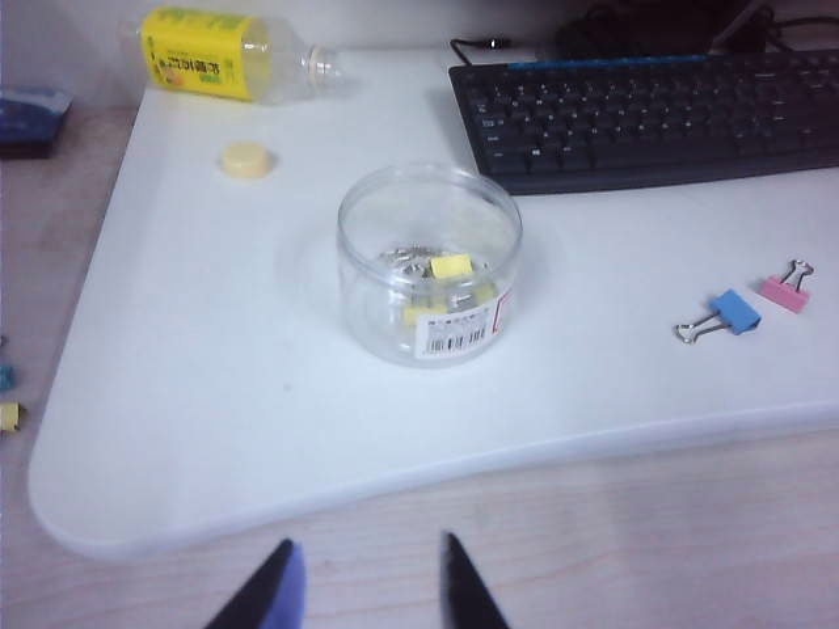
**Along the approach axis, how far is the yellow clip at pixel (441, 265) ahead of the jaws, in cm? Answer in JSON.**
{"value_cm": 26.8}

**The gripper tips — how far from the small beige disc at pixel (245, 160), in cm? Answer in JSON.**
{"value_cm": 38.4}

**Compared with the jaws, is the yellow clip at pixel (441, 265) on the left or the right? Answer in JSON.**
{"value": "right"}

